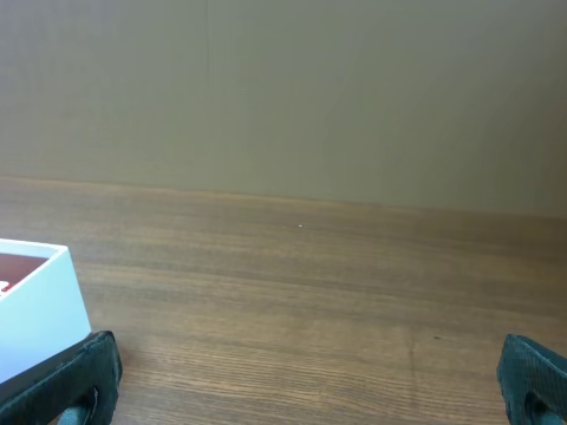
Could you check which is nearer to the camera, point (477, 345) or point (219, 190)?
point (477, 345)
What's the z-distance of point (370, 279) from the camera? I need it in cm. No need to be exact. Leave out the unit.
44
Assess if point (493, 170) is at a larger distance from the camera than point (447, 340).
Yes.
From where the camera is, is point (396, 374) the more distant one compared to point (504, 254)?
No.
